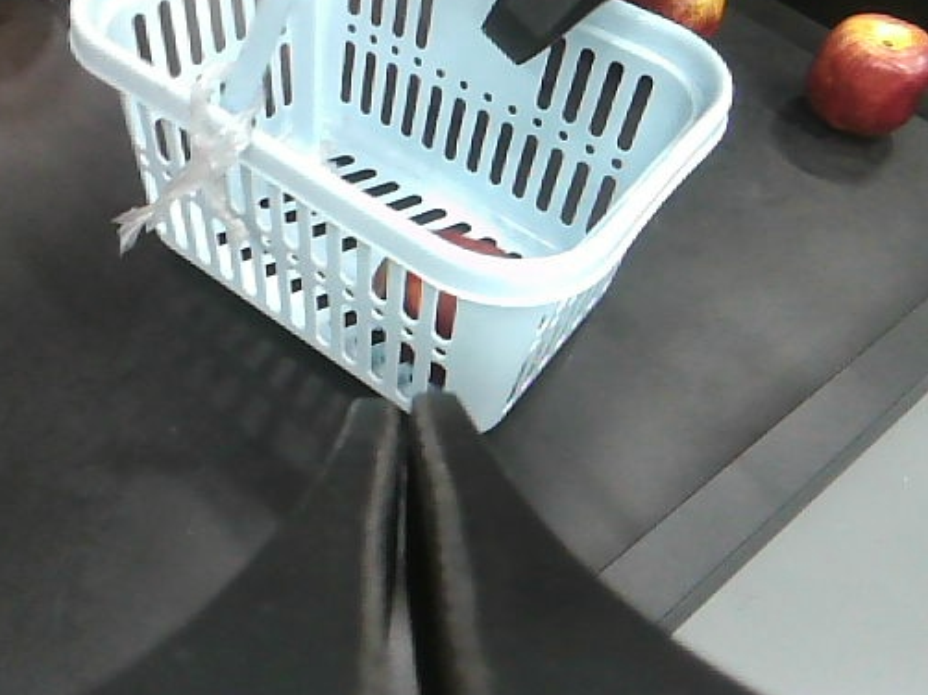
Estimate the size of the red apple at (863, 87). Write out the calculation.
True span ≈ 7.9 cm
Edges: (843, 129), (898, 18)
Span in the image = sqrt((898 - 843)^2 + (129 - 18)^2) = 124 px
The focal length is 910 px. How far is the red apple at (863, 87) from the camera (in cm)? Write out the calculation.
Distance from the camera = focal length * true span / span in the image = 910 * 7.9 / 124 = 58.0 cm
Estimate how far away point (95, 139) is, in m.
0.570
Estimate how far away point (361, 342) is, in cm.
42.4
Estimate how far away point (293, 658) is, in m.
0.063
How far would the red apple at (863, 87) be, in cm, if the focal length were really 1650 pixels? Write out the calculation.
Distance from the camera = focal length * true span / span in the image = 1650 * 7.9 / 124 = 105.1 cm
